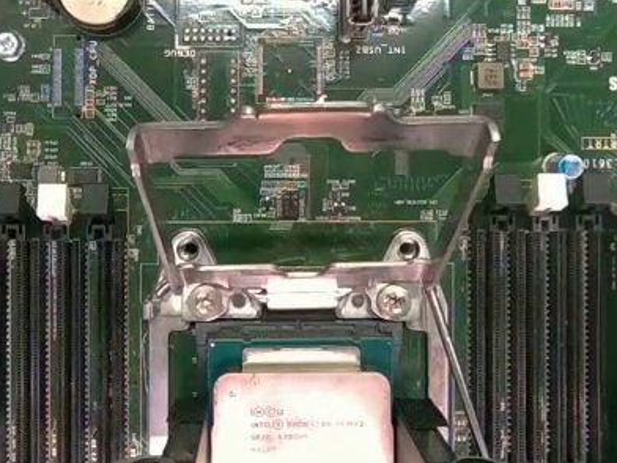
Now find how far the spot at pixel [203, 345] is from the cpu at [302, 443]. (Unit: cm) No need to be exact. Just the number.
3

Give an estimate of the distance between the spot at pixel [25, 82] and the spot at pixel [493, 385]. (Unit: cm) No need to be exact. Just the number.
14

Q: distance between the spot at pixel [219, 386] and the spot at pixel [301, 104]? (Unit: cm) No need to be exact. Just the number.
7

How far off is the spot at pixel [219, 386] from whoever took this picture? (Unit: cm) No need to be exact. Just the number.
15

